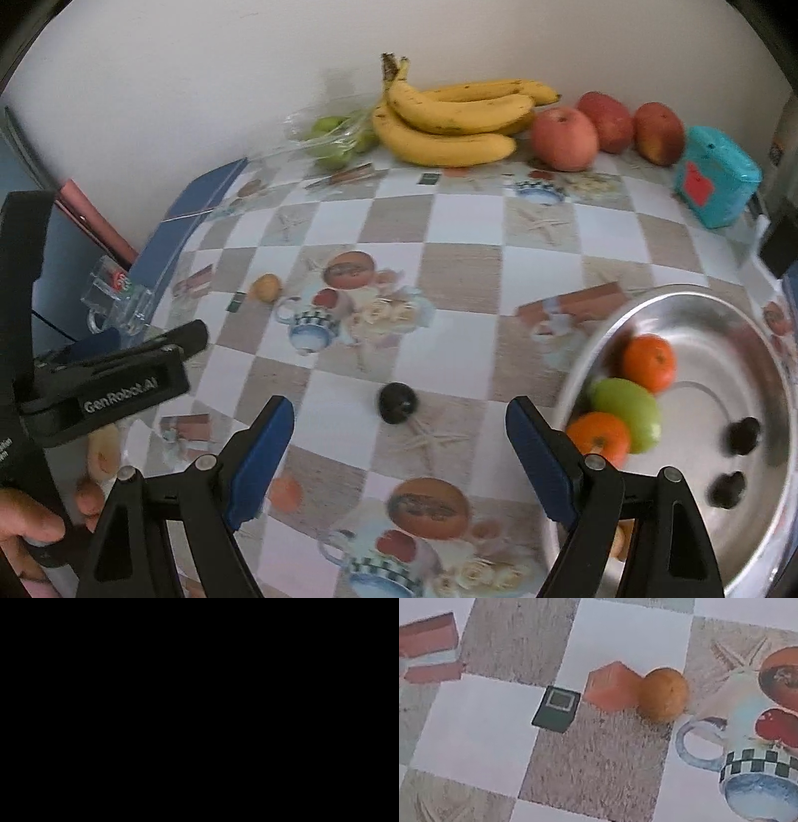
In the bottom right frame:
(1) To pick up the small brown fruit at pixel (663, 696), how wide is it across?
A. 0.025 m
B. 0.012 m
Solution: A.
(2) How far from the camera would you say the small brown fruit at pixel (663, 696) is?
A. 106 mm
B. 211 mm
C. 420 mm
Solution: B.
